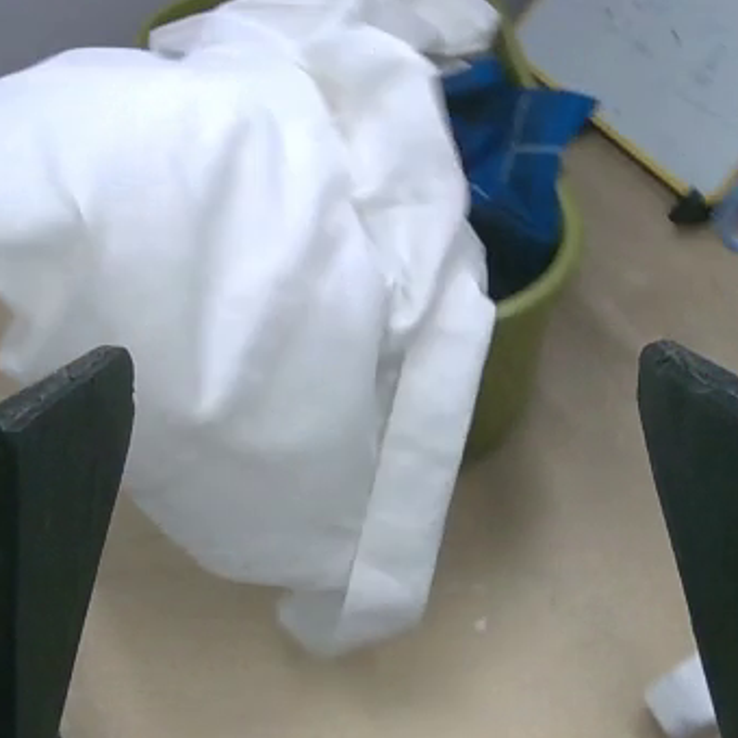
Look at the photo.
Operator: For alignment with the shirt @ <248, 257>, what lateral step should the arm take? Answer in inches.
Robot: 2.4 inches to the left
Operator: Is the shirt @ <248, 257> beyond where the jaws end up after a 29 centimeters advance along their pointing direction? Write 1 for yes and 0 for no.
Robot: 0
